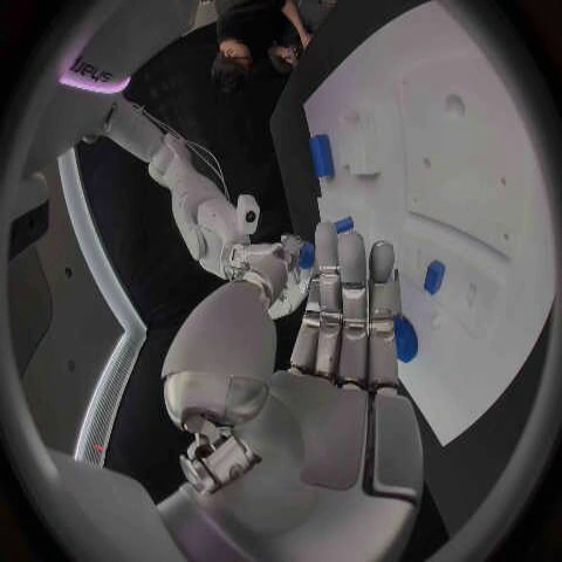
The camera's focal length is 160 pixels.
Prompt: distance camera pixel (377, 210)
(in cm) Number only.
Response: 18.7

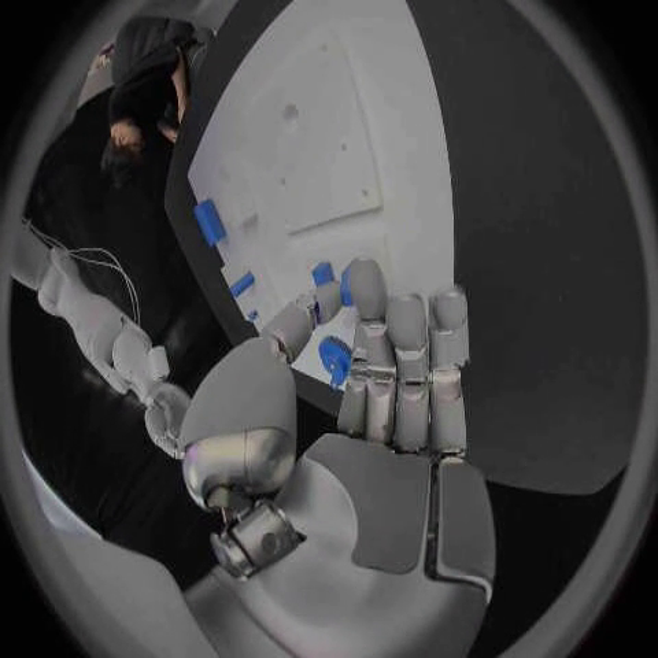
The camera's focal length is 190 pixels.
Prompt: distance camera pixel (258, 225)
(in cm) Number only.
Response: 22.1

